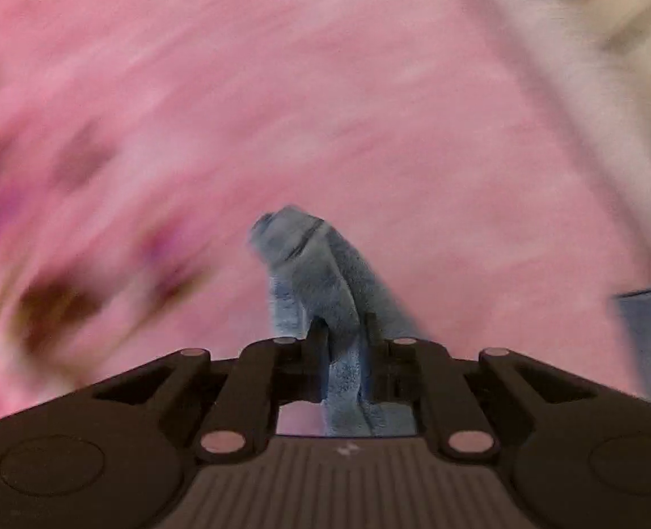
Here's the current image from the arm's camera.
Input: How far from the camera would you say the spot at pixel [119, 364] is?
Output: About 14.6 cm.
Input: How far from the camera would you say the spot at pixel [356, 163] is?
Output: About 26.4 cm.
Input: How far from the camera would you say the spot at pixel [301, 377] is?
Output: About 9.9 cm.
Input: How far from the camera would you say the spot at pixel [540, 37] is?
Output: About 54.0 cm.
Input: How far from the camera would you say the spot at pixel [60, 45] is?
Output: About 16.8 cm.
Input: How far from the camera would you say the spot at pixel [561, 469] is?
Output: About 5.1 cm.
